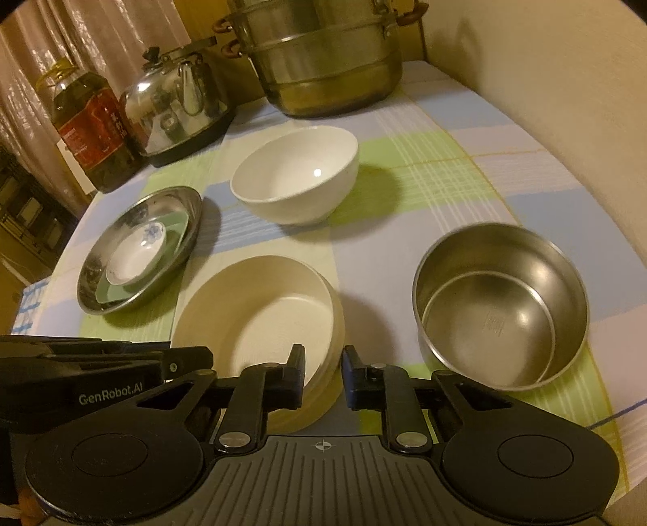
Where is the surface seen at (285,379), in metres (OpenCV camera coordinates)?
(-0.012, 0.033, 0.095)

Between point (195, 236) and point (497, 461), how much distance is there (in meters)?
0.340

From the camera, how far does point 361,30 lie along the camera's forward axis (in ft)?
1.048

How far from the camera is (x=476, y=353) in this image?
0.592 feet

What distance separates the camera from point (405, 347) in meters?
0.199

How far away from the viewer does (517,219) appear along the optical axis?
0.234 metres

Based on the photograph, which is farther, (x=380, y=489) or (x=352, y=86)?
(x=352, y=86)

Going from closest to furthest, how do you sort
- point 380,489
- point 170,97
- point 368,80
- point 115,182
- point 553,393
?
point 380,489 → point 553,393 → point 368,80 → point 170,97 → point 115,182

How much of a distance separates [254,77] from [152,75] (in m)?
0.244

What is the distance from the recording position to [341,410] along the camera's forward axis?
179mm

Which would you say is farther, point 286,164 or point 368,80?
point 368,80

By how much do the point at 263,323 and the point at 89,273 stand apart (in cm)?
31.6

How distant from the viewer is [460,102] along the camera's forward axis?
0.385 meters

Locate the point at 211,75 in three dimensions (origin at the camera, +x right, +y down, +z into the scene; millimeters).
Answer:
(-221, -406, 471)

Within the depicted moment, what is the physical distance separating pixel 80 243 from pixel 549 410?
721mm

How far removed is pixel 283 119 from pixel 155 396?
0.530m

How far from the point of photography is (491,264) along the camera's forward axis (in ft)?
0.645

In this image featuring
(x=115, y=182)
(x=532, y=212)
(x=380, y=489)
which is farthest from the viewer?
(x=115, y=182)

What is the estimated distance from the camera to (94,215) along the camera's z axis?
0.514 meters

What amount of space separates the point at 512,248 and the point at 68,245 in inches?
29.19

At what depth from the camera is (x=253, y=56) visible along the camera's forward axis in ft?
1.260

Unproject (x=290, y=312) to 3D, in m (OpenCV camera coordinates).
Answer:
(-0.021, 0.022, 0.200)

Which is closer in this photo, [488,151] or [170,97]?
[488,151]
